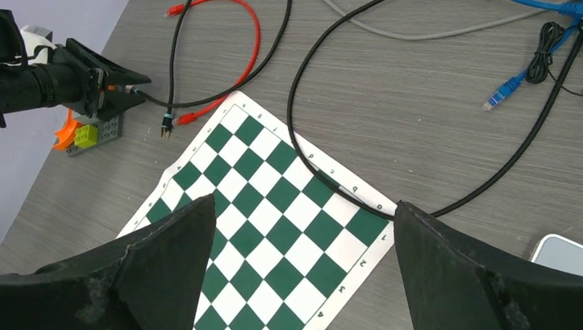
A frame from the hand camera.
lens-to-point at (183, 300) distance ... 0.116 meters
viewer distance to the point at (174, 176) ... 0.545 meters
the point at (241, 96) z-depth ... 0.541 meters
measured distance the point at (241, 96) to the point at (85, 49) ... 0.245 meters
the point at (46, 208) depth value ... 0.661 meters
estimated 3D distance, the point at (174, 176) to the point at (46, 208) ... 0.304 meters
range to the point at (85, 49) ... 0.538 meters
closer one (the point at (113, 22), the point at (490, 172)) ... the point at (490, 172)
